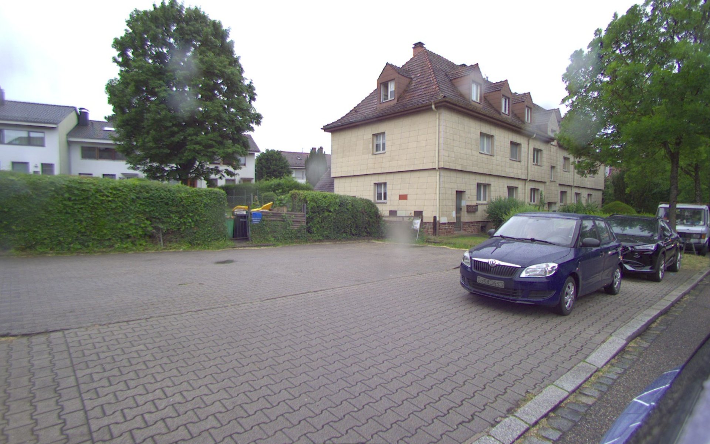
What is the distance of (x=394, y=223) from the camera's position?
776 inches

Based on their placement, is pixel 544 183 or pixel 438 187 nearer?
pixel 438 187

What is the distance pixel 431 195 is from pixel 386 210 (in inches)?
118

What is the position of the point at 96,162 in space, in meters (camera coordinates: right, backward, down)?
(-25.87, -37.44, -5.36)

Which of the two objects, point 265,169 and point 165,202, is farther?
point 265,169

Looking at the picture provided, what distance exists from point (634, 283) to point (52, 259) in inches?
530

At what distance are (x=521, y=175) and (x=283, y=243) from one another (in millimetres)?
16406

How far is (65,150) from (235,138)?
20.3 metres

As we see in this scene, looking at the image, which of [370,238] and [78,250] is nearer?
[78,250]

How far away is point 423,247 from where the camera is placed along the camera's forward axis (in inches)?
557

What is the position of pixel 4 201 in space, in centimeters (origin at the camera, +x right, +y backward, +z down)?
(-857, -911, -39)

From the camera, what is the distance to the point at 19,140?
32.5 metres

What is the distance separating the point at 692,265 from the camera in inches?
463

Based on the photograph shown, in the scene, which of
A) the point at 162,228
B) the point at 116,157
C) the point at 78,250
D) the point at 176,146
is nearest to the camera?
the point at 78,250

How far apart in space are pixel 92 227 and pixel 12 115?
105 feet

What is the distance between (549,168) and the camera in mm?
26303

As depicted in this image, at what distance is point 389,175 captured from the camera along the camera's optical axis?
19832 mm

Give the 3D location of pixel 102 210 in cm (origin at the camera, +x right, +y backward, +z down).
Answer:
(-714, -1057, -21)

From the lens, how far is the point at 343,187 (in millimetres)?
22672

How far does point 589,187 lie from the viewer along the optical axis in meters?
33.4

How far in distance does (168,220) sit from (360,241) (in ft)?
27.0

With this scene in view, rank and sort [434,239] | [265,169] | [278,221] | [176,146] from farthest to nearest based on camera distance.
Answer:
[265,169], [176,146], [434,239], [278,221]

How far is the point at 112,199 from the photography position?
10.7m
